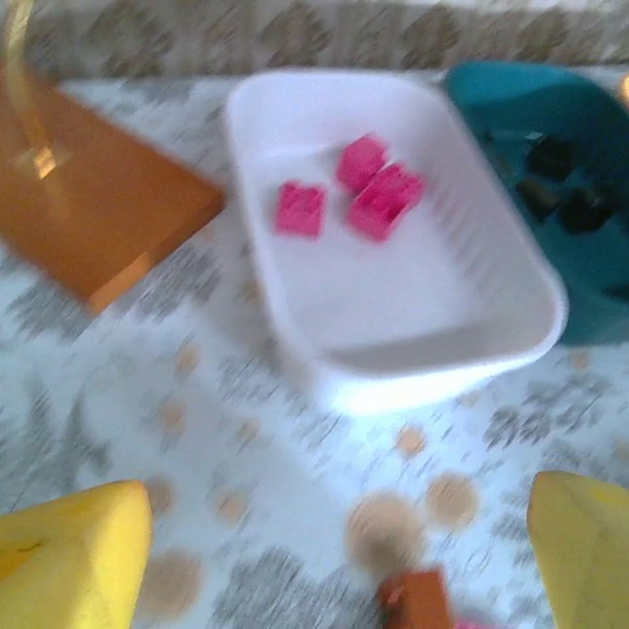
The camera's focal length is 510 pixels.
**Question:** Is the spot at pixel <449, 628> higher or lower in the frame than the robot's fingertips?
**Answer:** lower

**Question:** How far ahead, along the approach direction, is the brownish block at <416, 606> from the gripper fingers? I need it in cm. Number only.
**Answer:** 6.9

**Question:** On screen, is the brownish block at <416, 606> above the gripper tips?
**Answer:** no

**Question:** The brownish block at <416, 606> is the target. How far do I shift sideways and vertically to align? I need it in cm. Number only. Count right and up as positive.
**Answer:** (+3.4, -13.1)

